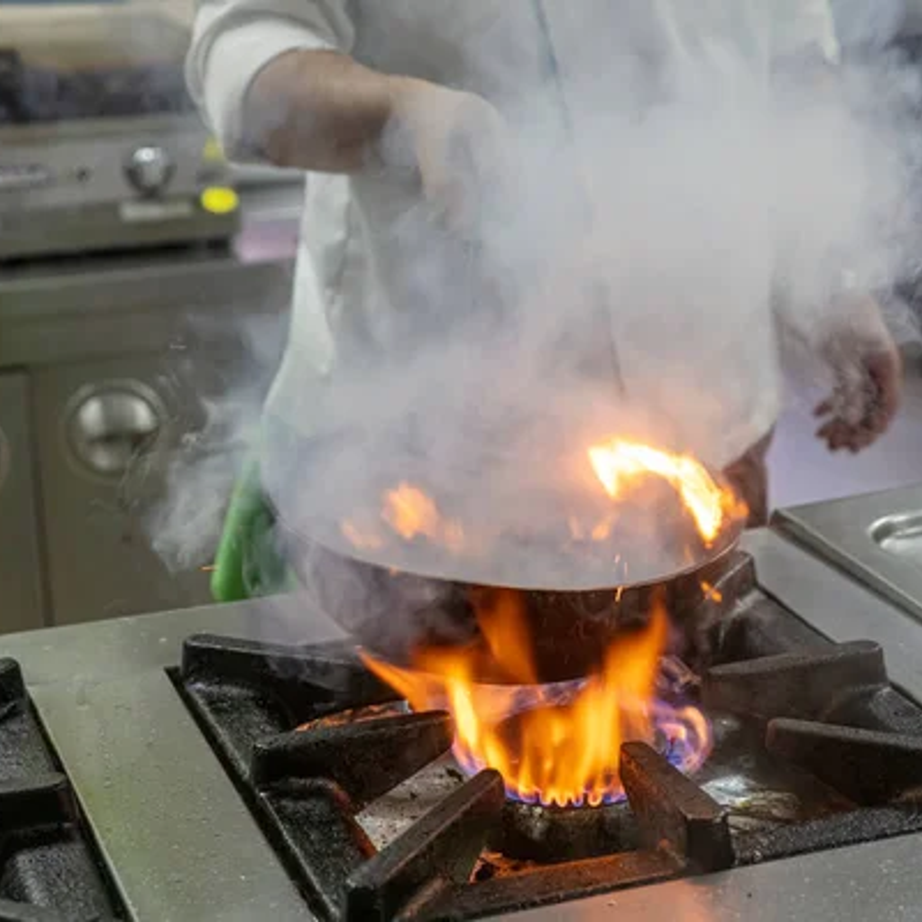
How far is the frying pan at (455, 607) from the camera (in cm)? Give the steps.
Edges: (303, 581), (735, 560)
True size ~ 25.8 cm
Size in the image = sqrt((735 - 303)**2 + (581 - 560)**2) = 433 px
Focal length ~ 1810 px
Depth = focal length * true size / size in the image = 1810 * 25.8 / 433 = 107.8 cm
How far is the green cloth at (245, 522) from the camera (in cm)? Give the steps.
Edges: (244, 461), (276, 592)
True size ~ 12.5 cm
Size in the image = sqrt((276 - 244)**2 + (592 - 461)**2) = 135 px
Depth = focal length * true size / size in the image = 1810 * 12.5 / 135 = 167.6 cm
